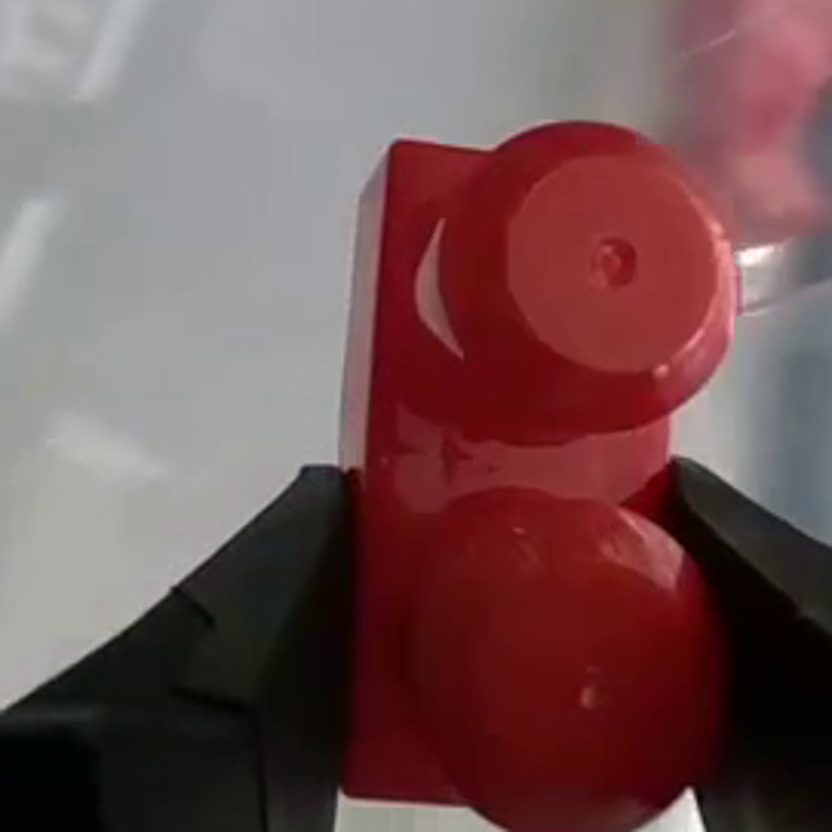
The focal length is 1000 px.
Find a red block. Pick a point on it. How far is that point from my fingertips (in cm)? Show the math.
Where the fingertips would meet: pixel (481, 524), depth ≈ 10.9 cm
Red block: pixel (544, 308), depth ≈ 8.4 cm
Ahead = object depth - fingertip depth = 8.4 - 10.9 = -2.5 cm
Right of the fingertips ≈ 0.3 cm
Down from the fingertips ≈ -2.2 cm
Total distance = sqrt(ahead^2 + right^2 + down^2) = sqrt((-2.5)^2 + 0.3^2 + (-2.2)^2) = 3.3 cm
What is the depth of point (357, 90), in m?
0.273
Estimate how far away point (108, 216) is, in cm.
21.7
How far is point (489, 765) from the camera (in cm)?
7.9
